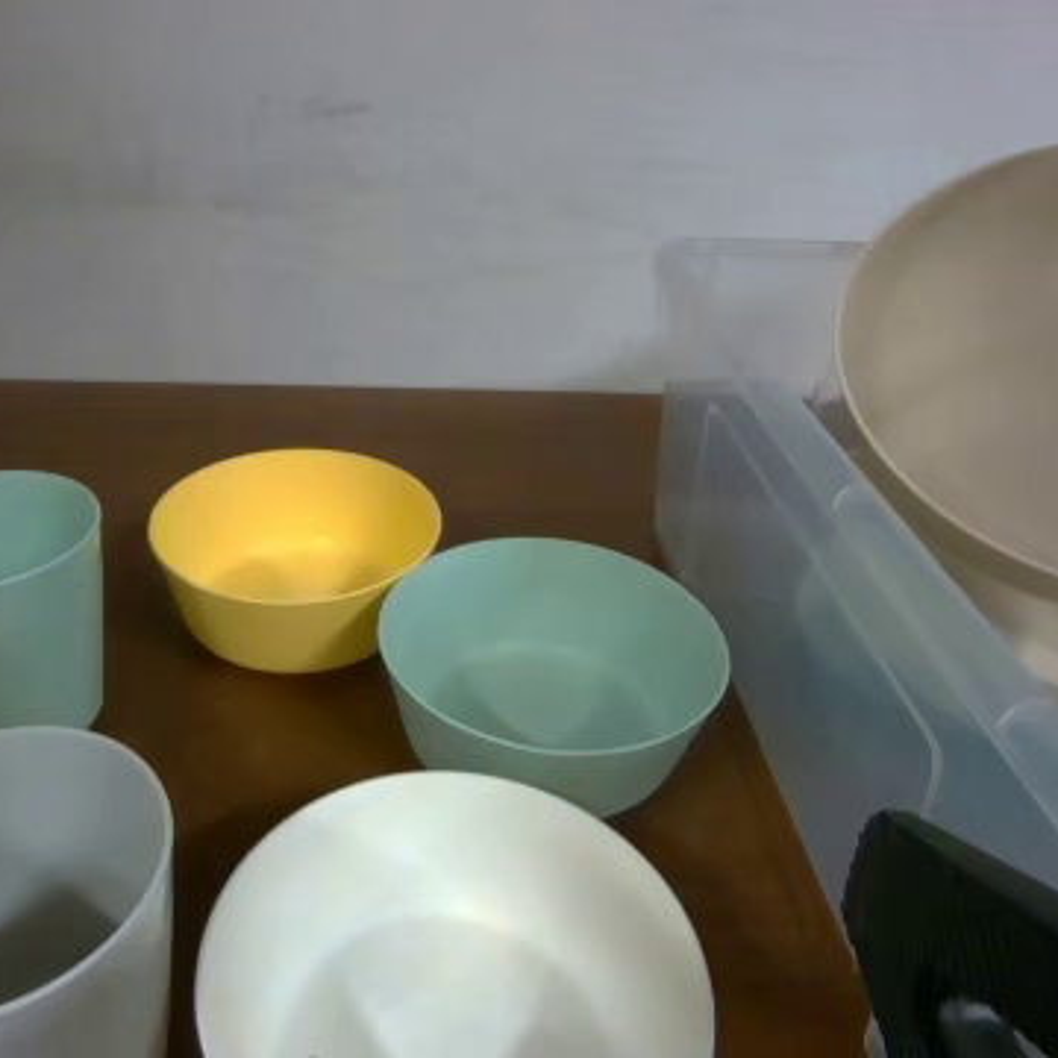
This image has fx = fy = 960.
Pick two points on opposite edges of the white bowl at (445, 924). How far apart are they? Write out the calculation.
True size ≈ 11.7 cm
Edge pixels: (213, 915), (683, 915)
Size in the image = 683 - 213 = 470 px
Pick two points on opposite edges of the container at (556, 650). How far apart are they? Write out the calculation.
True size ≈ 11.7 cm
Edge pixels: (380, 618), (710, 713)
Size in the image = √((710 - 380)² + (713 - 618)²) = 343 px
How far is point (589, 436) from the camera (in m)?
0.570
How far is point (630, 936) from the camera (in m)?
0.248
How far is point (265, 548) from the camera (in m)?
0.443
